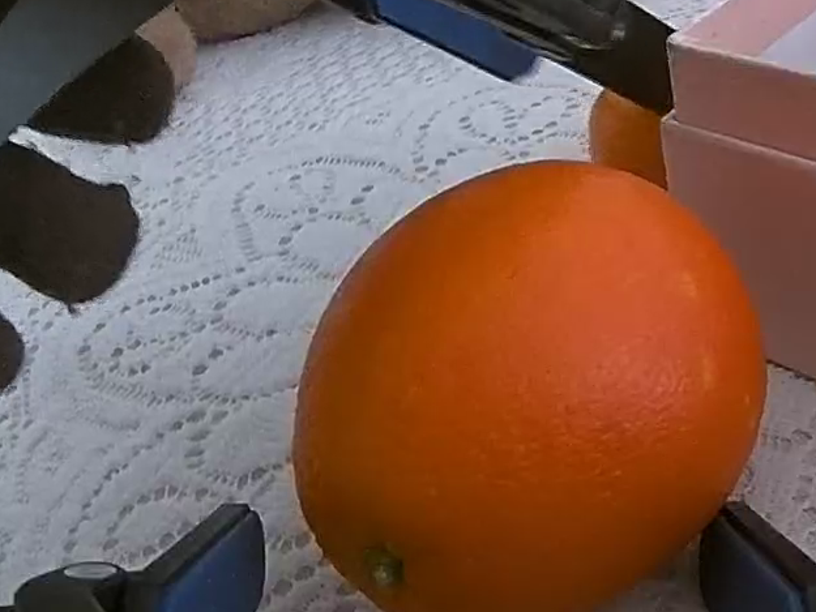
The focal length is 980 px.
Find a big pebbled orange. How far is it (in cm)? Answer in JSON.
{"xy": [529, 406], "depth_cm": 11.1}
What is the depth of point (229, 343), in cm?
24.0
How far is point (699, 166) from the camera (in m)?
0.176
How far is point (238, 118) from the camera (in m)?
0.350
